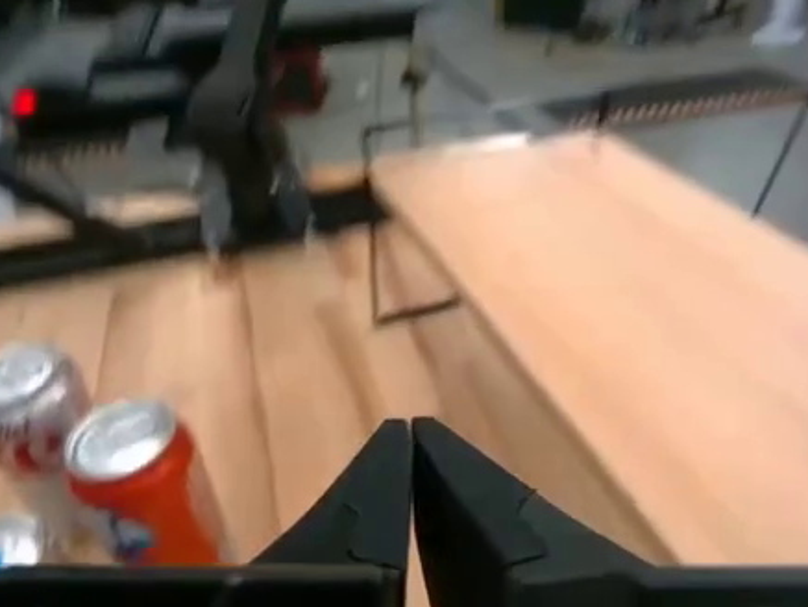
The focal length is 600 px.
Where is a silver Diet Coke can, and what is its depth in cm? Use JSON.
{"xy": [26, 400], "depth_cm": 32.8}
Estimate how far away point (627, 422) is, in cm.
25.0
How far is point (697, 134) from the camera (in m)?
2.770
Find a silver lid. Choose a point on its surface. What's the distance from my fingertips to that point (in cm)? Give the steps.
Where the fingertips would meet: pixel (415, 440), depth ≈ 10.9 cm
Silver lid: pixel (117, 441), depth ≈ 29.0 cm
Ahead = object depth - fingertip depth = 29.0 - 10.9 = 18.1 cm
Right of the fingertips ≈ -12.7 cm
Down from the fingertips ≈ 3.2 cm
Straight-line distance = sqrt(ahead^2 + right^2 + down^2) = sqrt(18.1^2 + (-12.7)^2 + 3.2^2) = 22.3 cm
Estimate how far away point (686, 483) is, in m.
0.225
